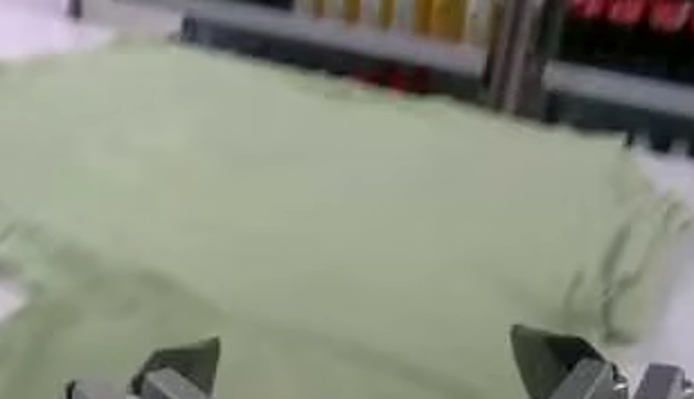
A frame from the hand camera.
point column 568, row 43 z distance from camera ... 4ft.
point column 548, row 16 camera distance ... 4ft.
lens-to-point column 420, row 12 distance ... 4ft.
point column 312, row 3 depth value ... 5ft.
d(point column 420, row 12, point column 568, row 43) ... 1ft.
